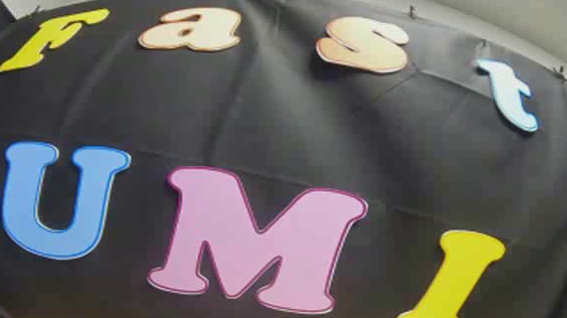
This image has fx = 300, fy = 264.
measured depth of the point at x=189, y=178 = 55 cm
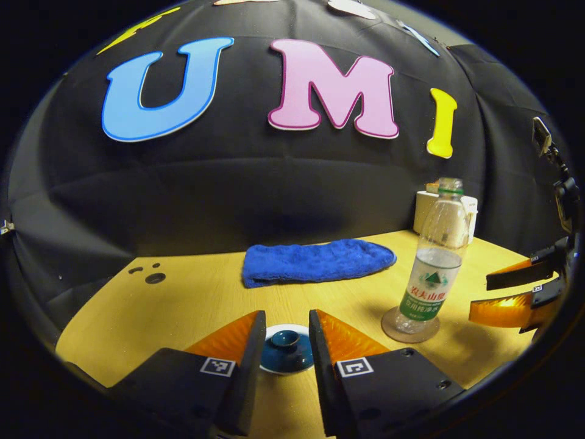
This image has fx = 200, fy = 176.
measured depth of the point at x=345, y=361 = 7 cm
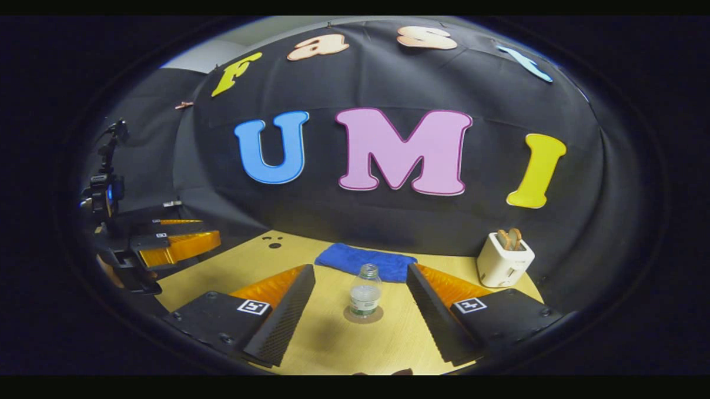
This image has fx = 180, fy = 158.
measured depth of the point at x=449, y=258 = 58 cm
